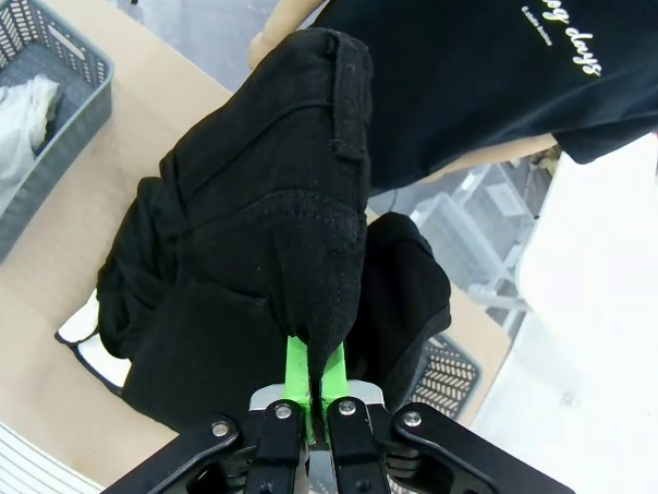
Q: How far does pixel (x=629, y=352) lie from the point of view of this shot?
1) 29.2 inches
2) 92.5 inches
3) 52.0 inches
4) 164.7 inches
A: 3
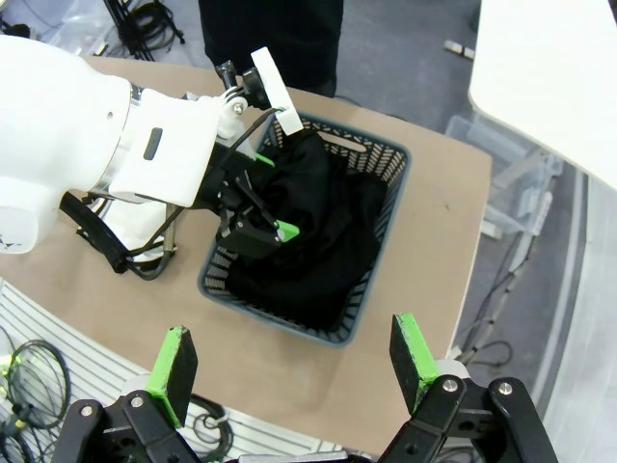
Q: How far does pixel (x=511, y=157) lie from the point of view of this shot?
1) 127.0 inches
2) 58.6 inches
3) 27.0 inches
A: 2
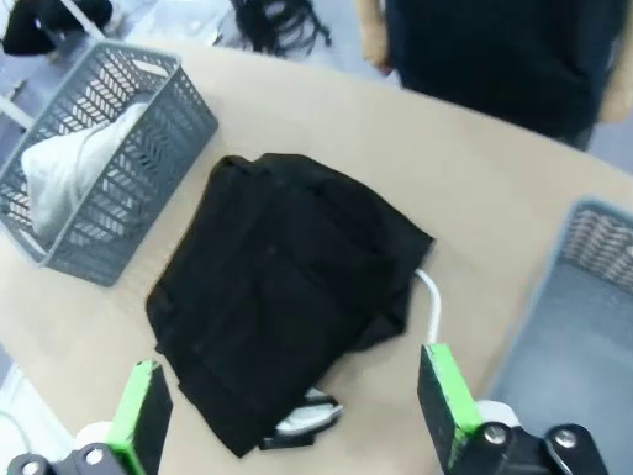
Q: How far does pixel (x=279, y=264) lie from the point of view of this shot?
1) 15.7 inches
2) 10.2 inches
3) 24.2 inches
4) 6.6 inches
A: 1
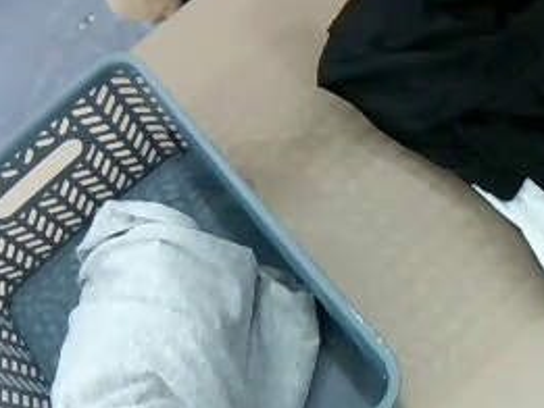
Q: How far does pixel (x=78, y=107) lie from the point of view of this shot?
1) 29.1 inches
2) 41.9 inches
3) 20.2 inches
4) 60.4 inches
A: 3
